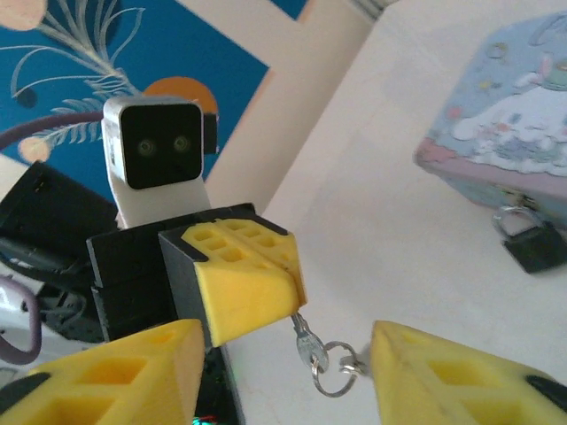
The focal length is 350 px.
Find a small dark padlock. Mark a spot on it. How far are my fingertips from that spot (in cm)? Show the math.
Where the fingertips would meet: pixel (286, 337), depth ~ 9.4 cm
Small dark padlock: pixel (538, 248), depth ~ 23.0 cm
Forward = object depth - fingertip depth = 23.0 - 9.4 = 13.6 cm
Right of the fingertips ~ 17.1 cm
Down from the fingertips ~ -0.9 cm
Total distance = sqrt(forward**2 + right**2 + down**2) = sqrt(13.6**2 + 17.1**2 + (-0.9)**2) = 21.9 cm
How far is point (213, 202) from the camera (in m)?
0.771
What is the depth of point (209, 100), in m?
0.714
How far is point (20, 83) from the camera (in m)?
0.615
